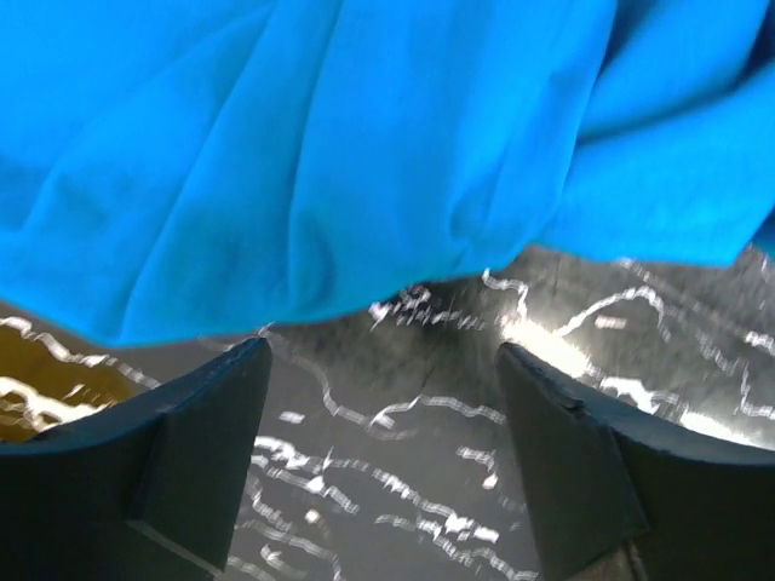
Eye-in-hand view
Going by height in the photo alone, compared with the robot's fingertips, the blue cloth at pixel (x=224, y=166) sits higher.
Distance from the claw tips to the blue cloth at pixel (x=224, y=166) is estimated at 78 millimetres.
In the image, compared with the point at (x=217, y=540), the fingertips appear higher.
